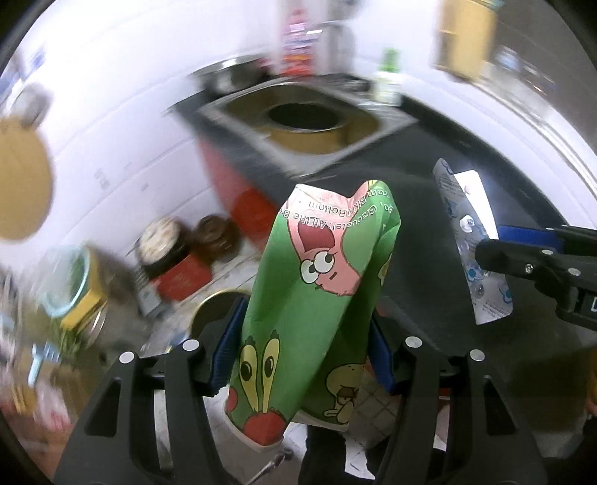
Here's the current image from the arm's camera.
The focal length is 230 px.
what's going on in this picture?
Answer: a black gripper is holding a green packet with cartoon characters on it in a cluttered kitchen, with a sink and dark countertop behind it.
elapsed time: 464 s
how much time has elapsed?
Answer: 464 s
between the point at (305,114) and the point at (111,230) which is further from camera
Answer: point at (111,230)
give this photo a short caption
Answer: gripper holding a cartoon-print packet
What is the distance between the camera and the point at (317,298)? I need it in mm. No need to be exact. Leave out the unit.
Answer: 87
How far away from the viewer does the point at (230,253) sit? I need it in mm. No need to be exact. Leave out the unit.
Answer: 1097
